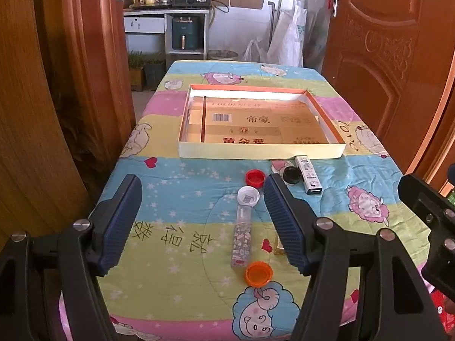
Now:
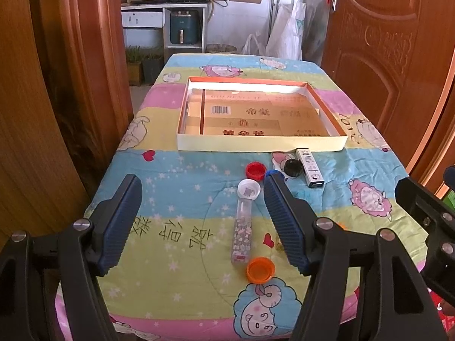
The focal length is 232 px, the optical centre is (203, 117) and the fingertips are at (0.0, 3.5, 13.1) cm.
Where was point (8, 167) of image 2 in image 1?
[13, 170]
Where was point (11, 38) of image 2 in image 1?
[16, 45]
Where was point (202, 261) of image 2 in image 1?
[202, 265]
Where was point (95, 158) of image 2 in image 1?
[98, 161]
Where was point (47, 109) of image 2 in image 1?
[50, 113]
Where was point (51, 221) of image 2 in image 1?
[53, 222]
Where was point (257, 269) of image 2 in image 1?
[255, 273]
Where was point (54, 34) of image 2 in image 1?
[57, 40]
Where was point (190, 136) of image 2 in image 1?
[191, 143]
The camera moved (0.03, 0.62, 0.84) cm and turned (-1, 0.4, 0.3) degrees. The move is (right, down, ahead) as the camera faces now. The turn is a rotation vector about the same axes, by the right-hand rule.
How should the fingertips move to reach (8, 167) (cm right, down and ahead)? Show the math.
Same point in image 1: (13, 170)
Lens distortion: too large to triangulate
Depth ~ 15.4 cm
Right of the camera ~ -18.2 cm
Down from the camera ~ 4.6 cm
From the fingertips = (right, down, depth) - fingertips = (-18.2, 4.6, 15.4) - (0.0, 3.5, 13.1) = (-18.2, 1.1, 2.3) cm
Is that point where the fingertips would close? no
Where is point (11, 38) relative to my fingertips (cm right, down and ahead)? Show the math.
Same point in image 1: (16, 45)
Lens distortion: too large to triangulate
Depth ~ 14.7 cm
Right of the camera ~ -17.5 cm
Down from the camera ~ -7.2 cm
From the fingertips = (right, down, depth) - fingertips = (-17.5, -7.2, 14.7) - (0.0, 3.5, 13.1) = (-17.5, -10.7, 1.6) cm
Is that point where the fingertips would close? no
